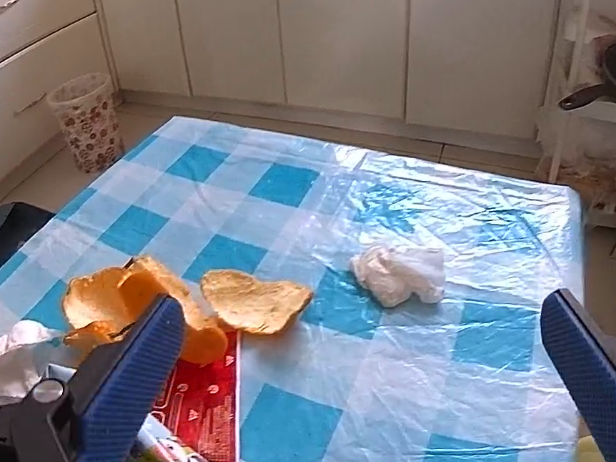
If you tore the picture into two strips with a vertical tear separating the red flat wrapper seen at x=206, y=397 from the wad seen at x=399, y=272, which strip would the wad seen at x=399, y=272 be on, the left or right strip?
right
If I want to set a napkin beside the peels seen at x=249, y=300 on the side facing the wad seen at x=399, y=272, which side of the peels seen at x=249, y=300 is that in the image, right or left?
right
